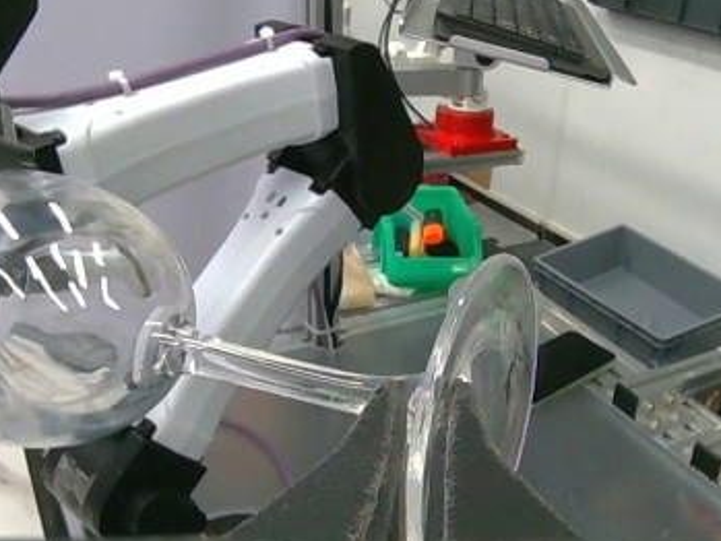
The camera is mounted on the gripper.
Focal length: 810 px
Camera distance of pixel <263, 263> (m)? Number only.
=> 0.528
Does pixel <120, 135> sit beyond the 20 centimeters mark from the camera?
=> Yep.
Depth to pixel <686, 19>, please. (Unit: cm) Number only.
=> 241.2
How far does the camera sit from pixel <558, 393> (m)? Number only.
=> 0.814
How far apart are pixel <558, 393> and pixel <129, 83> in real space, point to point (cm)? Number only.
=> 53.2
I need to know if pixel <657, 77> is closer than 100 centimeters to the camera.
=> Nope.
